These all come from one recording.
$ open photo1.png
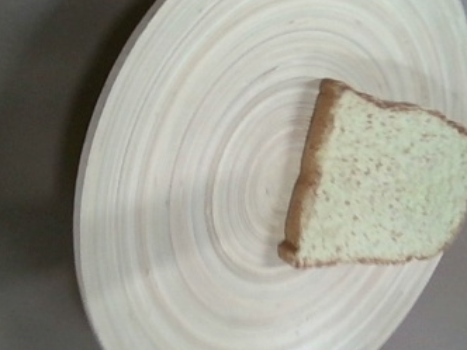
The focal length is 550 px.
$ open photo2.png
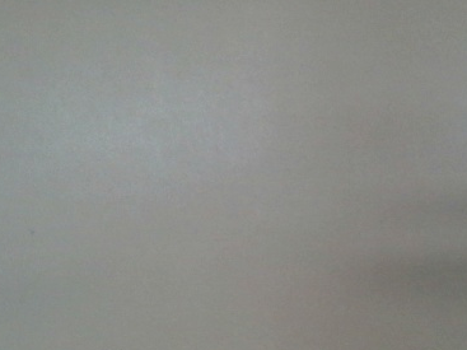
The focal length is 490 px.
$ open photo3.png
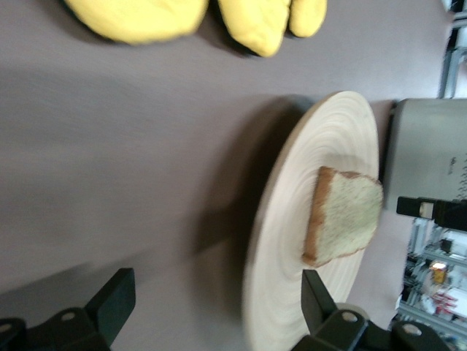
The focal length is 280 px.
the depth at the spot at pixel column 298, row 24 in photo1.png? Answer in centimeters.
about 30 cm

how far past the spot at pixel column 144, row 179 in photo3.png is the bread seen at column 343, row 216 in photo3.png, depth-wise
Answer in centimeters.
about 15 cm

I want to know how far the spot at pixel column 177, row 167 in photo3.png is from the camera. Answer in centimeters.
about 18 cm

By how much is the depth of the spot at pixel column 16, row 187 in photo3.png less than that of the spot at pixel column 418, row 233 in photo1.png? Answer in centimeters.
26 cm

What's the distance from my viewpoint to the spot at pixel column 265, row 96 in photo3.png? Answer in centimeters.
about 24 cm

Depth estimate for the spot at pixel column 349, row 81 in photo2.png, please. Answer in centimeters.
about 58 cm

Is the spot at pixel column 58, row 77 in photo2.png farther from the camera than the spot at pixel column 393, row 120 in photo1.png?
yes

